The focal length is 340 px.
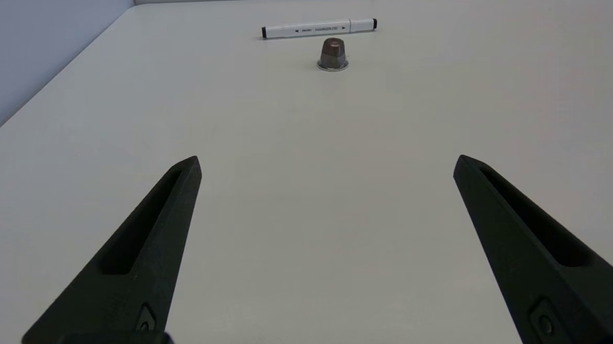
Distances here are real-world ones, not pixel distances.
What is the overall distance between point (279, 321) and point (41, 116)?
1.077 ft

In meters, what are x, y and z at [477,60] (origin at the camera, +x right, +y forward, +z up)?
(0.197, 0.392, 0.129)

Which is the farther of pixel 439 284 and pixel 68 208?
pixel 68 208

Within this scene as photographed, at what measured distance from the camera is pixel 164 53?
43.9 cm

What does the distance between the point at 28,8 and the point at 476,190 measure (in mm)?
497

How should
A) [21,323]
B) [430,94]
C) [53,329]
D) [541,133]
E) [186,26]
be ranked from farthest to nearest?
1. [186,26]
2. [430,94]
3. [541,133]
4. [21,323]
5. [53,329]

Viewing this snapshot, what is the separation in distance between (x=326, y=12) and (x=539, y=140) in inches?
14.49

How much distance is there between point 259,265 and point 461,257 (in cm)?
12.2

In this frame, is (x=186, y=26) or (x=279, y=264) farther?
(x=186, y=26)

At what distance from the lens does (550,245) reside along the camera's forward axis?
81 mm

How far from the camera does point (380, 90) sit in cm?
35.0

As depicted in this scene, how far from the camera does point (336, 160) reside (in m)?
0.272

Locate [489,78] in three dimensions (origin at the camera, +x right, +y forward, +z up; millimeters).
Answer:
(195, 362, 100)

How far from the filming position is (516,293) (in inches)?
3.32

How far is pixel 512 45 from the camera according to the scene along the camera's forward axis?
0.420 metres

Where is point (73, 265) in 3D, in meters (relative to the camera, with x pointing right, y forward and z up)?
(-0.145, 0.207, -0.058)

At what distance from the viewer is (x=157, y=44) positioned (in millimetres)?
463

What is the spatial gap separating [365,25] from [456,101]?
197 millimetres

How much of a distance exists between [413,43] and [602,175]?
26.3cm

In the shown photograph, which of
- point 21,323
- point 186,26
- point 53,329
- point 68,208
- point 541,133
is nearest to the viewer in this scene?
point 53,329

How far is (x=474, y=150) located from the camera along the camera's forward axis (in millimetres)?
275

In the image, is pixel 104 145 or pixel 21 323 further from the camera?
pixel 104 145

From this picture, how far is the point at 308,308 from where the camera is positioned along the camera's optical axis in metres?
0.182
